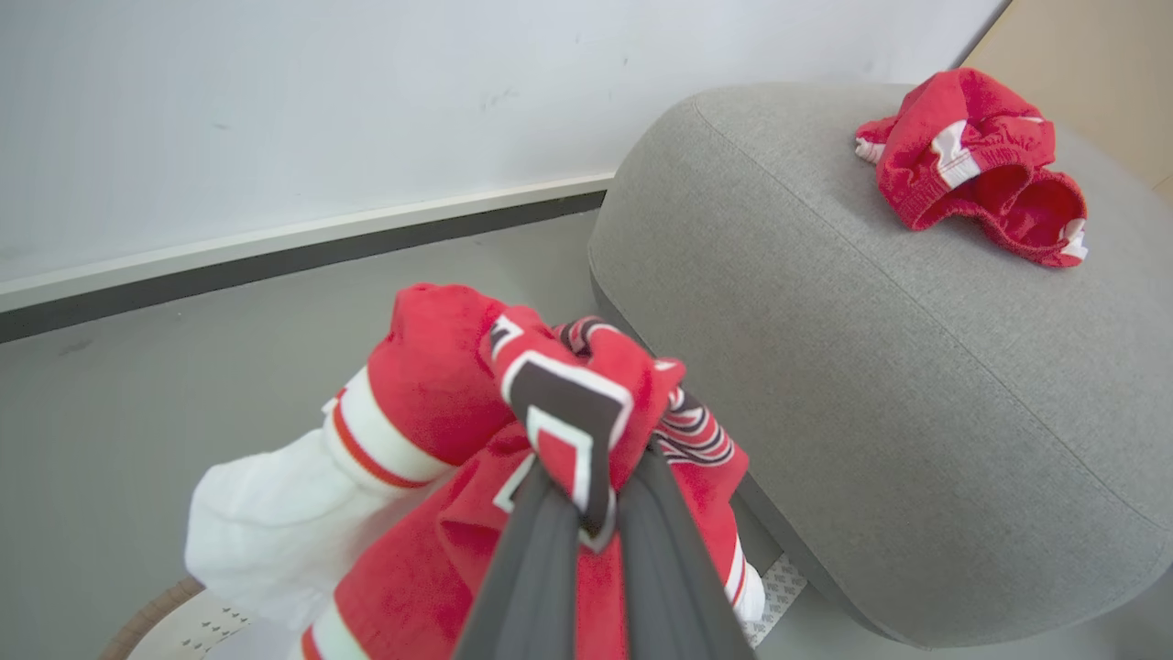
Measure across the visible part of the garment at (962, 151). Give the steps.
Physical size ≈ 16.9 cm
Endpoints: (918, 87), (1039, 263)
Size in the image = sqrt((1039 - 918)^2 + (263 - 87)^2) = 214 px
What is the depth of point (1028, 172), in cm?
30.2
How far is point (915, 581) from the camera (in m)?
0.357
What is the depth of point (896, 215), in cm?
35.5
